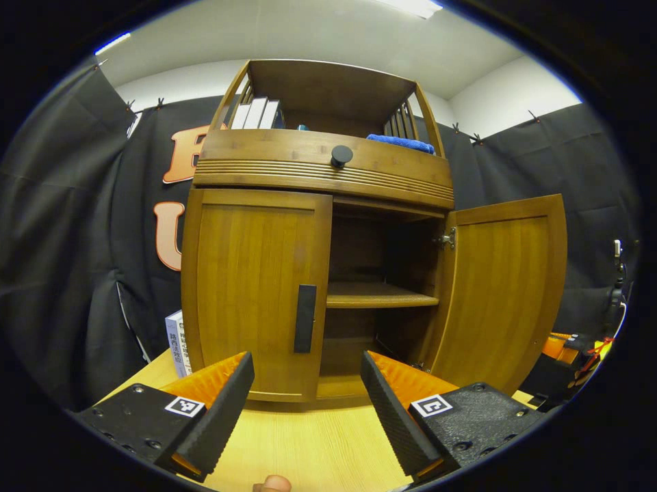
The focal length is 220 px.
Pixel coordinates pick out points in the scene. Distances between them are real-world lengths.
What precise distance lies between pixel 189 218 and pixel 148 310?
791 mm

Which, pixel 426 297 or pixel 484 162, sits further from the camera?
pixel 484 162

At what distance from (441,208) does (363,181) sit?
19.2 centimetres

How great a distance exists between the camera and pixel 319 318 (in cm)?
38.2

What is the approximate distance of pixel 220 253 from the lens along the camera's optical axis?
358 mm

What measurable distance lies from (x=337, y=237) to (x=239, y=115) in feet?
1.747

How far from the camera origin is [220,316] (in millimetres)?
354

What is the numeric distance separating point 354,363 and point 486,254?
535mm

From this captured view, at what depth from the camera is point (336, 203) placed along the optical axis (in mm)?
422

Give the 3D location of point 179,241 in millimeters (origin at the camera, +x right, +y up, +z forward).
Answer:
(-589, 23, 725)

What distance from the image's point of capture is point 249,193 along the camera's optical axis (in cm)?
36.6

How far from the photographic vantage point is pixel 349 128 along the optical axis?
31.61 inches

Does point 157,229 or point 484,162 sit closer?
point 157,229

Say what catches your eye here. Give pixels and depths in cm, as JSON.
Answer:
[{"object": "inner shelf", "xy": [376, 297], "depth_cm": 47.5}, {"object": "dark vertical handle", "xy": [305, 318], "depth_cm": 35.1}, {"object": "blue cloth", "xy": [400, 141], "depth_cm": 44.8}, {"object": "round knob", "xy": [341, 155], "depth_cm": 35.7}, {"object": "wooden shoe cabinet", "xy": [321, 174], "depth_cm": 39.1}]

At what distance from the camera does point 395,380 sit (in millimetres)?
100

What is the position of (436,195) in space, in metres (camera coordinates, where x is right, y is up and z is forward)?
(0.236, 0.124, 0.425)

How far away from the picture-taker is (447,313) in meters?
0.402

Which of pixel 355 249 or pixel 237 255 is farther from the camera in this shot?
pixel 355 249
